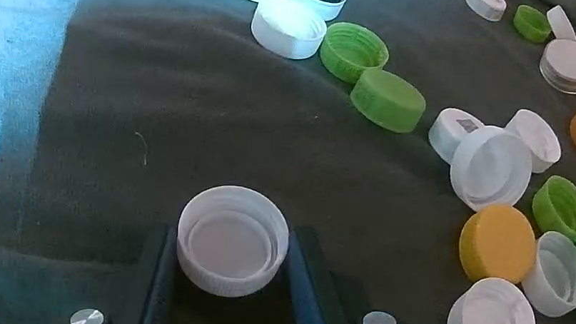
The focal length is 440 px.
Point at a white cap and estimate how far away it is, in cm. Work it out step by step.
Pixel: (233, 235)
Endpoints: (233, 185), (233, 297)
Apparent size = 297 - 185 = 112 px
Actual size ≈ 3.0 cm
Depth = focal length * actual size / apparent size = 440 * 3.0 / 112 = 11.8 cm
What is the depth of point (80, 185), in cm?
12.5
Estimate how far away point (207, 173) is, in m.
0.136
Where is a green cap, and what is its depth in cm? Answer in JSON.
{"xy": [383, 97], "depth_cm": 15.6}
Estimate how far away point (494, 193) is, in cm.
13.5
